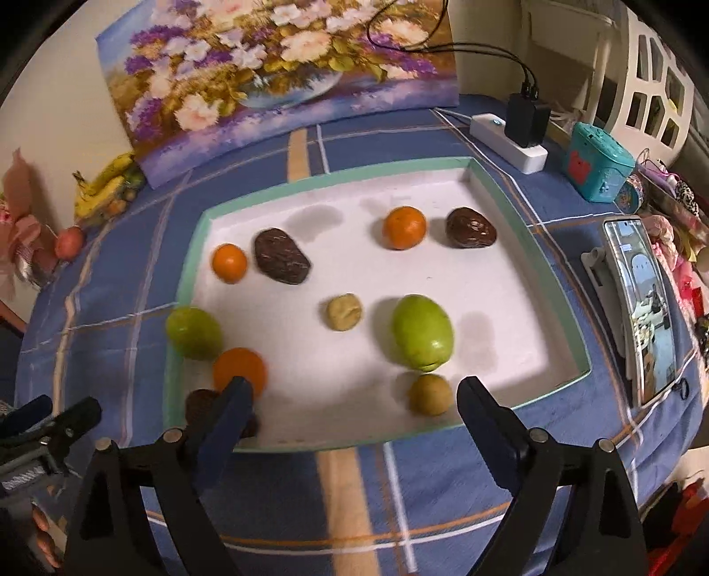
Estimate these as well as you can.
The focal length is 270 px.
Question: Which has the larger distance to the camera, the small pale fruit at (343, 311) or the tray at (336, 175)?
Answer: tray

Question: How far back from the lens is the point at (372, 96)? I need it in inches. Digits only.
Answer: 14

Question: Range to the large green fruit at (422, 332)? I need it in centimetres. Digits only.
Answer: 15

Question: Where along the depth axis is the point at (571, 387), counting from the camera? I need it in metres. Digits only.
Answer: 0.14

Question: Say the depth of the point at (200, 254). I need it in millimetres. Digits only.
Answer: 234

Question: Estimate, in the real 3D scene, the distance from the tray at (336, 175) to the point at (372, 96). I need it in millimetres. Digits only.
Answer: 236

